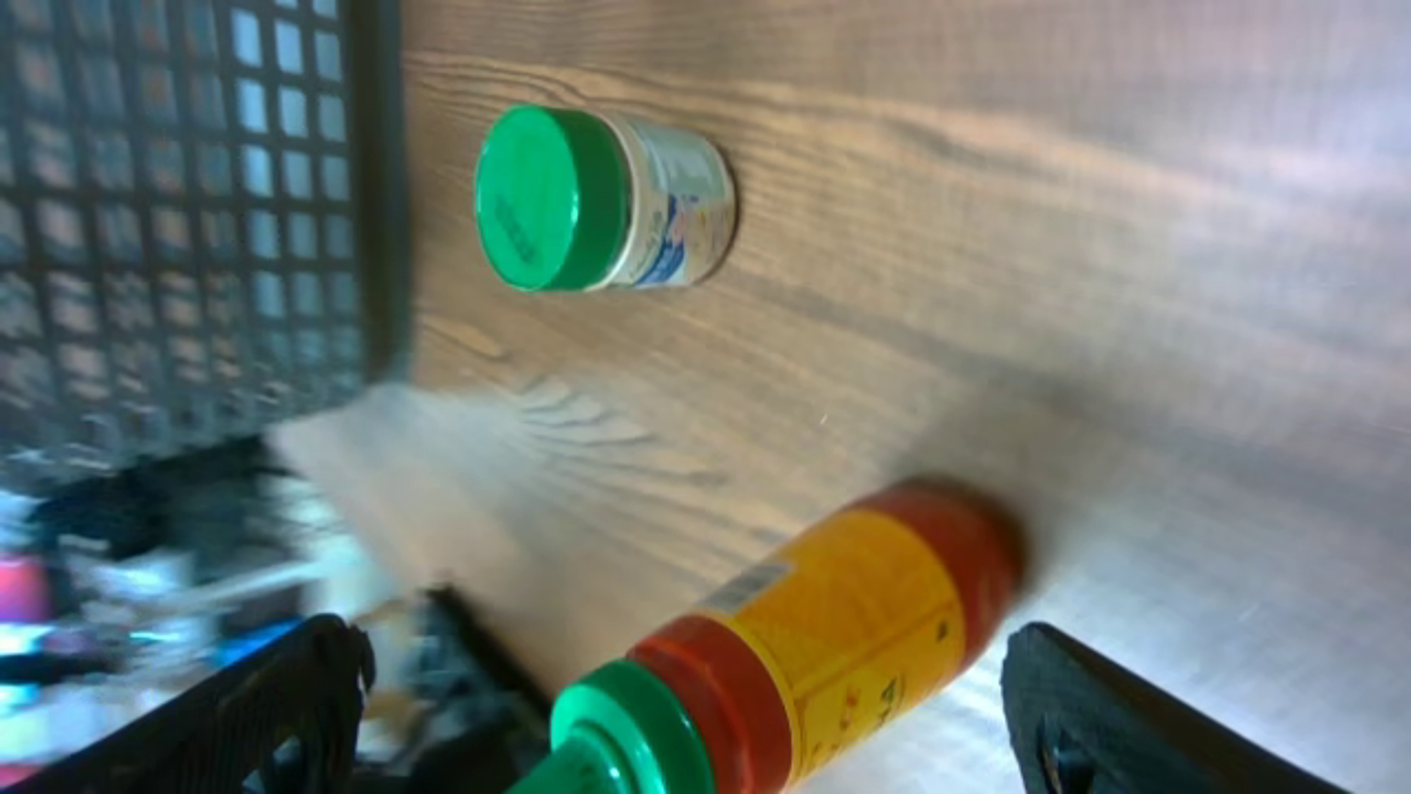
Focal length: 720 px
i need the depth for the jar near column 605, row 186
Give it in metres. Tell me briefly.
Answer: 0.243 meters from the camera.
Before I do anything, I need to know how wide the jar near column 605, row 186 is. Give it in metres. Tell me briefly.
Answer: About 0.062 meters.
What distance is the green cap near column 552, row 173 from the camera at? Give it in metres. Tell me briefly.
Answer: Depth: 0.243 meters.
Checking: how far is the jar near column 605, row 186 from the bottle near column 854, row 620? Give it in metres. Tell me briefly.
Answer: It's about 0.159 meters.
